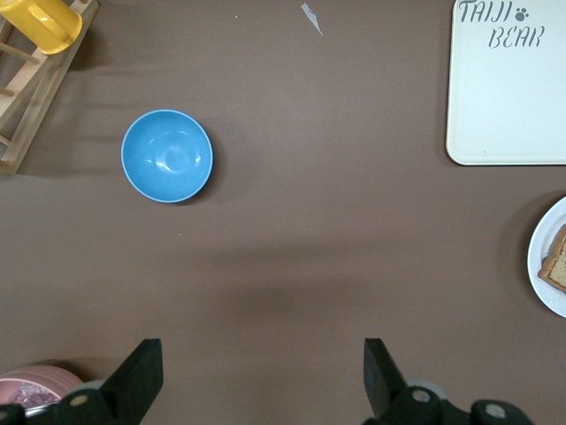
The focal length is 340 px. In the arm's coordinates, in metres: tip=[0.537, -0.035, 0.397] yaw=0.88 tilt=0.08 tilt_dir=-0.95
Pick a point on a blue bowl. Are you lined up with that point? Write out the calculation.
Blue bowl: pixel (165, 146)
Spot straight below the gripper: (284, 215)
Offset right in the picture ≈ -0.182 m
Offset up in the picture ≈ 0.112 m
Picture right, in the arm's axes = (cos(yaw), sin(yaw)) = (cos(0.88), sin(0.88)) = (0.637, 0.771)
Picture up, in the arm's axes = (-sin(yaw), cos(yaw)) = (-0.771, 0.637)
Move = offset right × picture right + offset up × picture up = -0.182 × (0.637, 0.771) + 0.112 × (-0.771, 0.637) = (-0.202, -0.069) m
Goal = tip + move = (0.537, -0.035) + (-0.202, -0.069) = (0.335, -0.104) m
Distance to move = √((-0.202)² + (-0.069)²) = 0.213 m
Lined up (within 0.02 m)? 0.213 ≥ 0.02, so no
